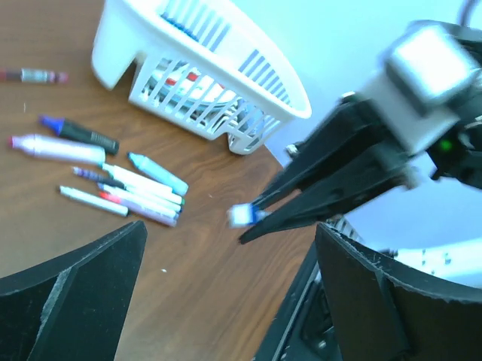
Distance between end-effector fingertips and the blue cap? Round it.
33cm in a straight line.
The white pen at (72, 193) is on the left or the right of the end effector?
Left.
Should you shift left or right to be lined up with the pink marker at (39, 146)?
Left, as far as I can tell.
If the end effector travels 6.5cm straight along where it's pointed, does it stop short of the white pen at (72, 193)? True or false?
true
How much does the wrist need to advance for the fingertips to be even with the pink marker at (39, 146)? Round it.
Roughly 18cm ahead of the tips.
